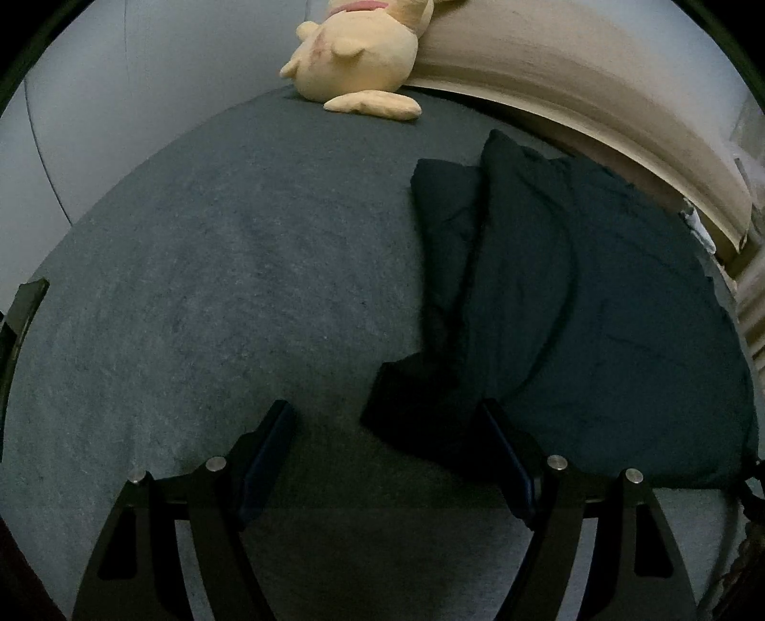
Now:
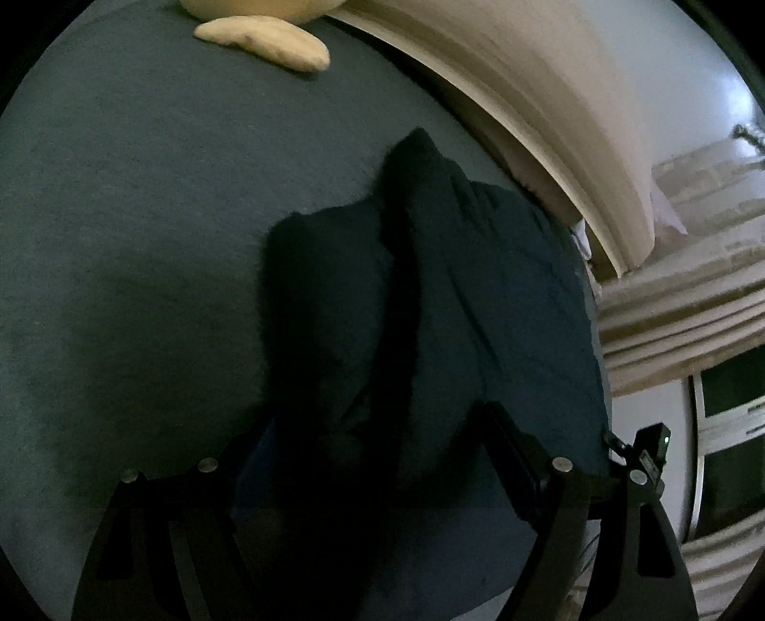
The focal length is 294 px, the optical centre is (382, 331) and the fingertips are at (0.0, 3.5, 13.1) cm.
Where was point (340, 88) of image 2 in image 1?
[436, 126]
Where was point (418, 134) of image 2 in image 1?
[493, 132]
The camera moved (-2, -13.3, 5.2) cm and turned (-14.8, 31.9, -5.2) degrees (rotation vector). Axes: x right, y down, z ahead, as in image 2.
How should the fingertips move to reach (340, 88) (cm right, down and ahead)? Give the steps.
In image 1: (436, 126)
Lens distortion: large, but it mostly cancels out here
Without the rotation = (436, 126) rotated by (14.8, -31.9, 5.2) degrees = (287, -29)
Parallax in y = -29 - 88 = -117 px
Pixels from centre = -29 - 331 = -360 px
Depth = (focal length × move down - pixels from centre × move ahead) / parallax = (294 × (-13.3) - (-360) × 5.2) / (-117) = (-3910.2 - (-1872)) / (-117) = -2038.2 / (-117) = 17.4 cm
Right of the camera ≈ -3.4 cm
Down from the camera ≈ -19.6 cm
Offset = (right, down, depth) - fingertips = (-3.4, -19.6, 17.4) - (0.0, 3.5, 13.1) = (-3.4, -23.1, 4.3) cm
Would closing now pinch that exact spot? no
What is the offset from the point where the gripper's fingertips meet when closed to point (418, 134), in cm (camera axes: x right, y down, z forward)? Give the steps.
In image 1: (493, 132)
Lens distortion: too large to triangulate
Depth ≈ 18.7 cm
Right of the camera ≈ 2.8 cm
Down from the camera ≈ -15.1 cm
Offset = (right, down, depth) - fingertips = (2.8, -15.1, 18.7) - (0.0, 3.5, 13.1) = (2.8, -18.6, 5.6) cm
Would closing now pinch that exact spot? no
